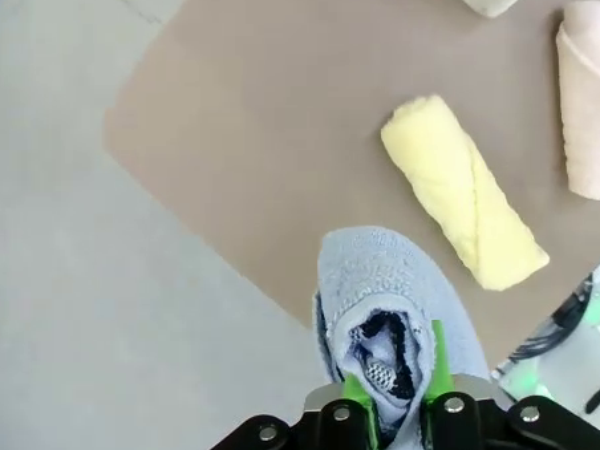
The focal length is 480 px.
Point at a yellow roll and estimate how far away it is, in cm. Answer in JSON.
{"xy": [426, 144], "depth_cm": 46.3}
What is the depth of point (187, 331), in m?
1.615
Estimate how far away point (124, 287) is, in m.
1.551
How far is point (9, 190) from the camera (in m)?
1.405
